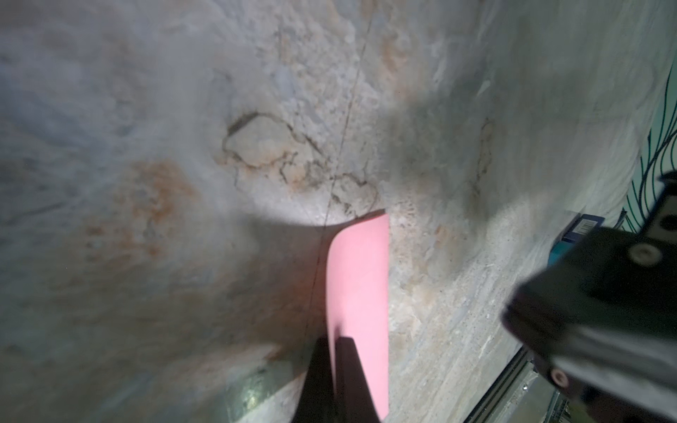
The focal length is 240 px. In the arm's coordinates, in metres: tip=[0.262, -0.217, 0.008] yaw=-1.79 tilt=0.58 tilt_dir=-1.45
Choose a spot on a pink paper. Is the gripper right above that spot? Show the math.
Pink paper: pixel (358, 250)
Where the gripper would land: (328, 341)
Error right in the picture ≈ 0.012 m
Error up in the picture ≈ 0.037 m
Picture right, in the arm's axes = (cos(yaw), sin(yaw)) = (cos(-1.79), sin(-1.79)) = (-0.217, -0.976)
Picture up, in the arm's axes = (-sin(yaw), cos(yaw)) = (0.976, -0.217)
Move = error right × picture right + error up × picture up = 0.012 × (-0.217, -0.976) + 0.037 × (0.976, -0.217) = (0.034, -0.020) m
Target = tip + move = (0.262, -0.217) + (0.034, -0.020) = (0.296, -0.237) m
Distance to move = √(0.034² + (-0.020)²) = 0.039 m
Lined up (within 0.02 m)? 0.039 ≥ 0.02, so no
